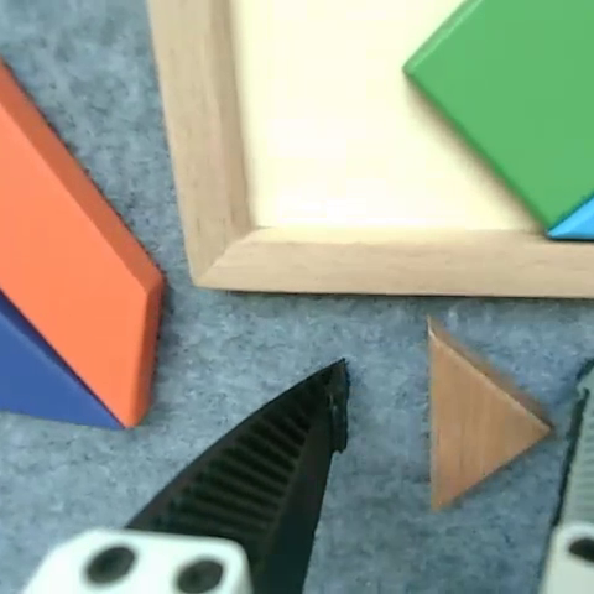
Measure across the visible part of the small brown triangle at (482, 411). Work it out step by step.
True span ~ 2.3 cm
Edges: (430, 412), (543, 410)
Span in the image = sqrt((543 - 430)**2 + (412 - 410)**2) = 113 px
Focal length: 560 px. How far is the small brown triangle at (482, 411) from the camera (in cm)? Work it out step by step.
Depth = focal length * true span / span in the image = 560 * 2.3 / 113 = 11.4 cm
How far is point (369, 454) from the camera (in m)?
0.129
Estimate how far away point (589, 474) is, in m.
0.088
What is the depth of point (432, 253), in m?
0.101
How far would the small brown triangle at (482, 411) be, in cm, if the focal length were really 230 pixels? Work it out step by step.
Depth = focal length * true span / span in the image = 230 * 2.3 / 113 = 4.7 cm
